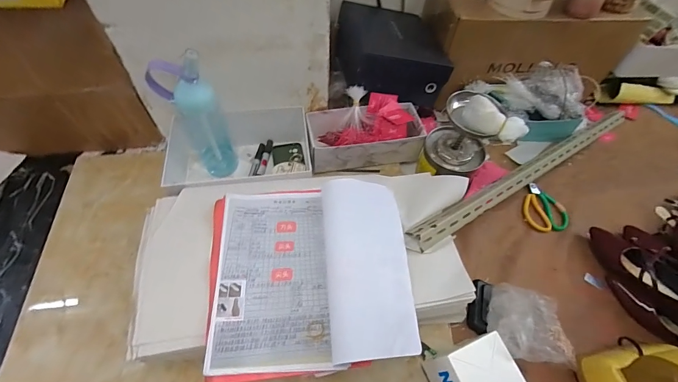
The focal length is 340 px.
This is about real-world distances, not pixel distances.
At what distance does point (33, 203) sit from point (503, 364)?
1015mm

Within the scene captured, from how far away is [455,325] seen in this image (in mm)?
677

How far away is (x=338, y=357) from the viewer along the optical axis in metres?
0.49

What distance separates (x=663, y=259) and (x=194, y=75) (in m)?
1.06

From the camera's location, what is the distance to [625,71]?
1.01m

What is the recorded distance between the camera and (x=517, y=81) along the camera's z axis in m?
0.94

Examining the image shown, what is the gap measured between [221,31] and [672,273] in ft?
3.48

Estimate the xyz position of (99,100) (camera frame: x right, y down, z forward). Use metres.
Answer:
(-0.555, -0.209, 0.786)

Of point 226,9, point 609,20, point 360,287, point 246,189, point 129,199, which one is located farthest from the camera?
point 609,20

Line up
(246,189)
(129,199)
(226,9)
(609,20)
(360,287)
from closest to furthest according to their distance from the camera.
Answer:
(360,287) < (226,9) < (246,189) < (129,199) < (609,20)

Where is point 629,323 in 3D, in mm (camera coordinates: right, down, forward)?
(621, 283, 724)

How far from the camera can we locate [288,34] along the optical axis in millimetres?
668

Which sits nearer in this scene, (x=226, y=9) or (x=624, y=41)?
(x=226, y=9)

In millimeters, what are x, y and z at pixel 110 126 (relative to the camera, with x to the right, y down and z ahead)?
(-576, -163, 852)

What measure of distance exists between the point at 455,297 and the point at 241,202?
0.42m

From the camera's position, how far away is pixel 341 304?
53.0cm

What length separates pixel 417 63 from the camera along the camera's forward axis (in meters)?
0.84

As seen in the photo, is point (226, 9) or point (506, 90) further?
point (506, 90)

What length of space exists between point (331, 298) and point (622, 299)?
2.210 ft

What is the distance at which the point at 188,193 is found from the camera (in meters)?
0.67

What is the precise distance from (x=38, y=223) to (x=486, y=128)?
0.97 meters

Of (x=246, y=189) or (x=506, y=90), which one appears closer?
(x=246, y=189)

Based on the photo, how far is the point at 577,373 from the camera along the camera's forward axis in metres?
0.64
